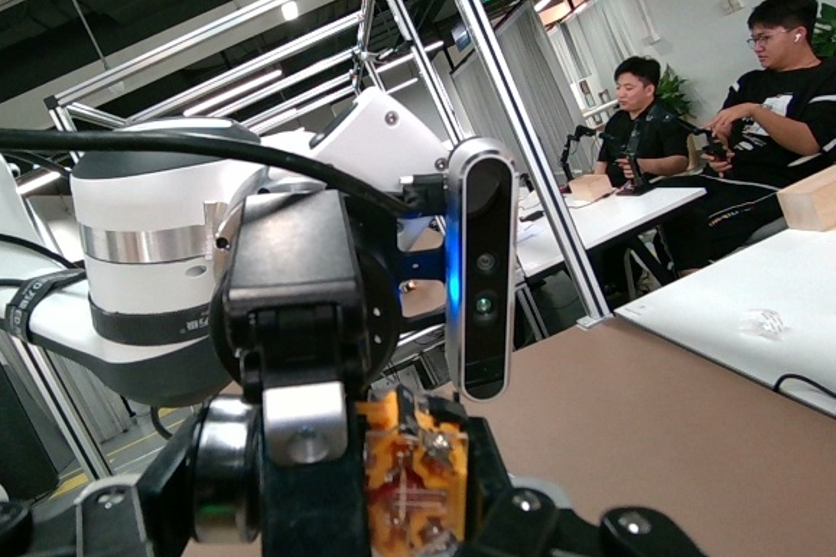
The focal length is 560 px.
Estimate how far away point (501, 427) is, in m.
1.01
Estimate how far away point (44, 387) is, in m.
1.19
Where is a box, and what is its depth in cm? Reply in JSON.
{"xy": [809, 201], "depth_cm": 123.2}
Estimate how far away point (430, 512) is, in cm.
13.2
